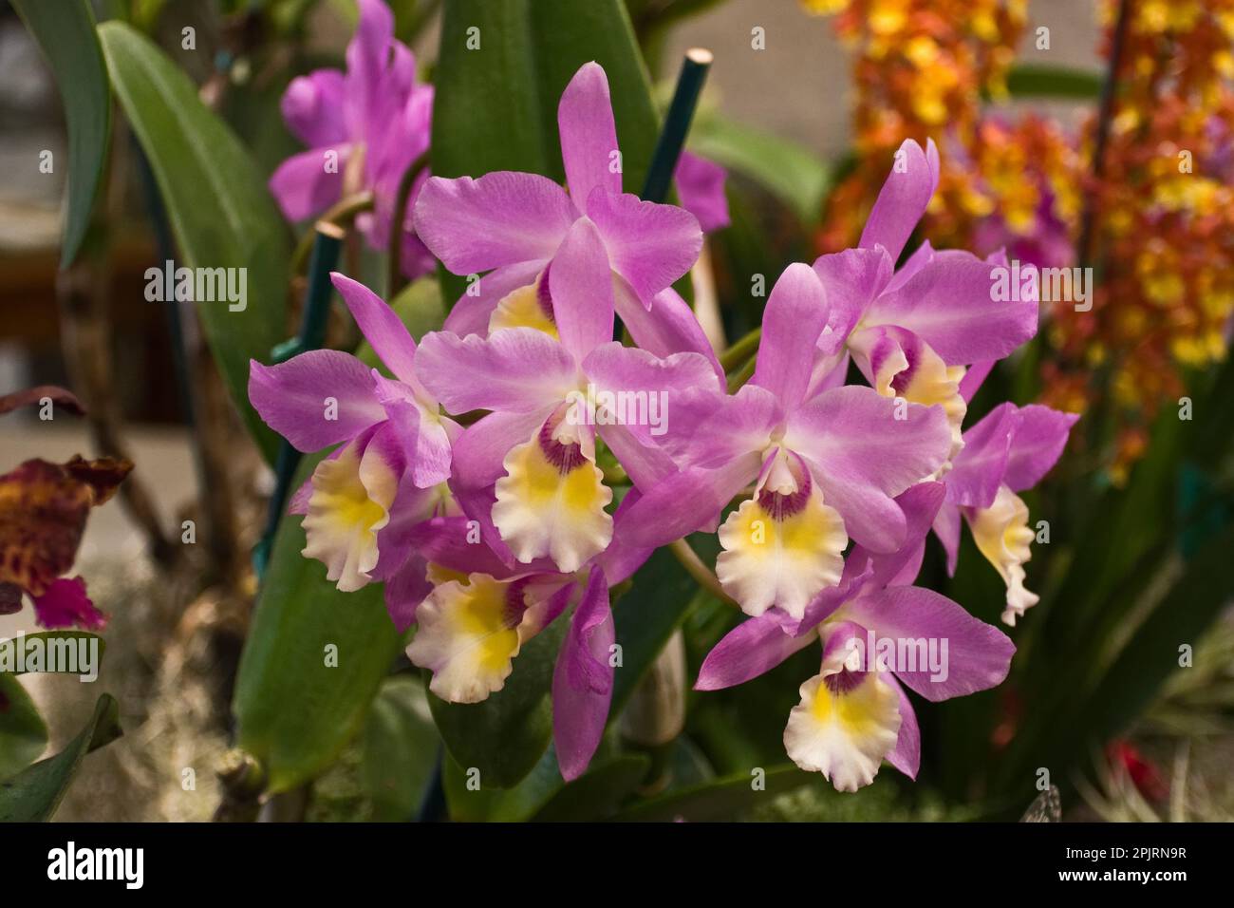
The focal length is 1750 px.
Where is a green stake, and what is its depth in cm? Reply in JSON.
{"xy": [677, 123], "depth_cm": 63.4}
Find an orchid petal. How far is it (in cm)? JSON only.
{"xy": [583, 678], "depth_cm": 57.6}
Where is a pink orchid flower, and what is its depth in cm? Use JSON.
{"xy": [366, 454], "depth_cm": 55.9}
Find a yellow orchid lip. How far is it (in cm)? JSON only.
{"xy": [781, 542], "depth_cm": 54.0}
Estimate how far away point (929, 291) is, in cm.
56.7
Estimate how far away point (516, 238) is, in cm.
56.9
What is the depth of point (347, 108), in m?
0.755
